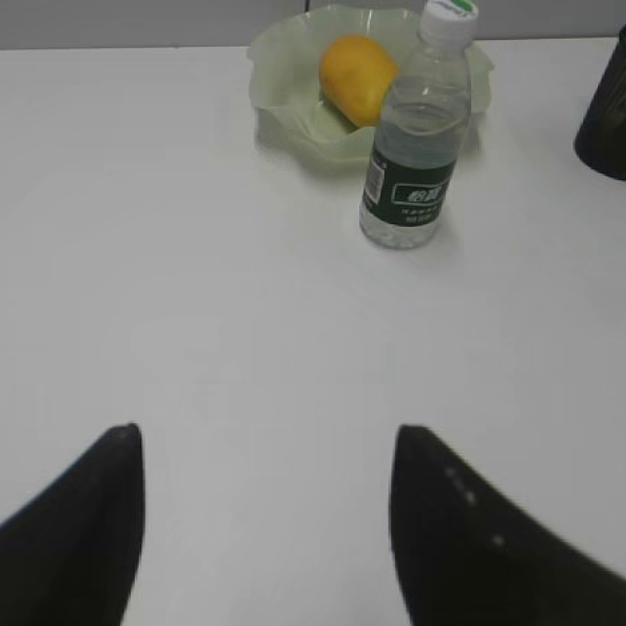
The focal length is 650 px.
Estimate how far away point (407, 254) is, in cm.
48.1
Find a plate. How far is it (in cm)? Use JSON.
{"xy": [283, 67], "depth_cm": 59.6}
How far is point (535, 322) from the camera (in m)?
0.439
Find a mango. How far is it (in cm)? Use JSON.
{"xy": [357, 78], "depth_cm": 55.5}
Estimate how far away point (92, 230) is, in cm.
49.5
